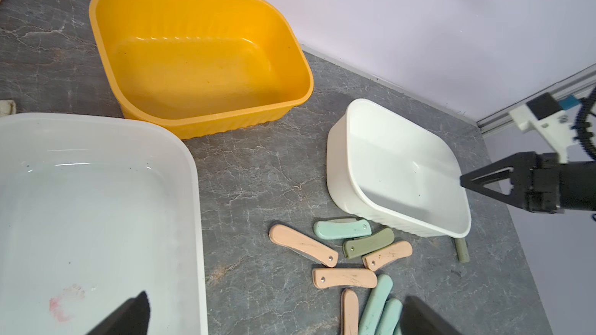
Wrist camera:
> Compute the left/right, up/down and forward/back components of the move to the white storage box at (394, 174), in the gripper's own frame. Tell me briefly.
Move 9.1 in right, 5.2 in down and 13.6 in forward.
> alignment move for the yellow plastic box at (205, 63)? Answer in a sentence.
Depth aside, aligning with the yellow plastic box at (205, 63) needs a move of 3.3 in left and 1.8 in up.
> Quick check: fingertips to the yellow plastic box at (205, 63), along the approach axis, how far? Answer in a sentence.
Depth-wise, along the approach, the yellow plastic box at (205, 63) lies in front of the fingers by 12.7 in.
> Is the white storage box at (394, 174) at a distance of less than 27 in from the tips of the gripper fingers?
Yes.
